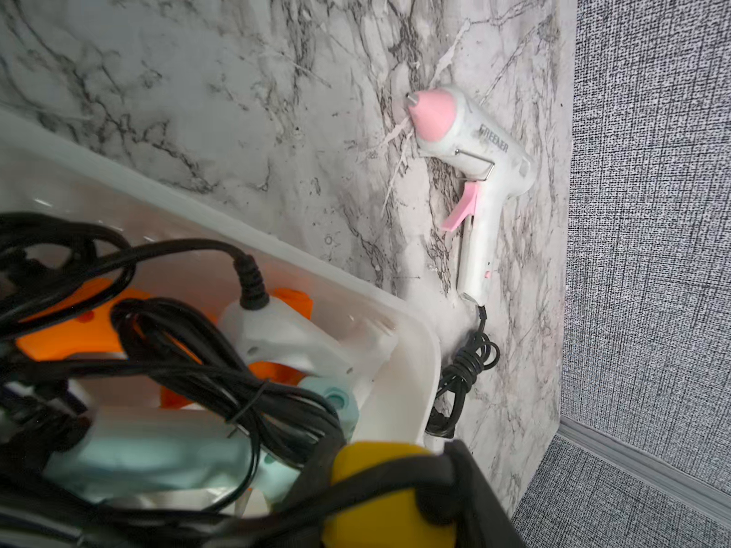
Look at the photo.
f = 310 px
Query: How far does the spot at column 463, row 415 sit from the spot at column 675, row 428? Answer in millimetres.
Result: ~522 mm
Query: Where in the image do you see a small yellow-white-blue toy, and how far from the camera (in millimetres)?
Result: I don't see the small yellow-white-blue toy anywhere in the frame.
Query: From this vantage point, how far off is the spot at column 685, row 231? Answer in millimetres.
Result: ~404 mm
